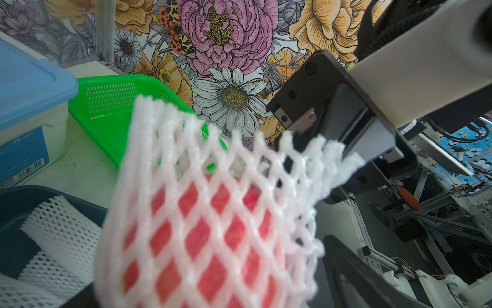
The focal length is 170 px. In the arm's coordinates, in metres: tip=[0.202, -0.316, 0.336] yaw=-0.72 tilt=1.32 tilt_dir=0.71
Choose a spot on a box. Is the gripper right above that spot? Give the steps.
Box: pixel (38, 87)
Spot straight below the gripper: (241, 246)
Gap right in the picture ≈ -0.262 m
Gap up in the picture ≈ 0.217 m
Picture right, in the arm's axes = (cos(yaw), sin(yaw)) = (cos(-0.72), sin(-0.72)) = (0.752, -0.659)
Picture up, in the arm's axes = (-sin(yaw), cos(yaw)) = (0.659, 0.752)
Move = gap right · picture right + gap up · picture up = -0.262 · (0.752, -0.659) + 0.217 · (0.659, 0.752) = (-0.054, 0.336) m
Target = tip + move = (0.202, -0.316) + (-0.054, 0.336) = (0.148, 0.020) m
Length of the move = √((-0.054)² + 0.336²) = 0.340 m
Lined up (within 0.02 m)? 0.340 ≥ 0.02, so no
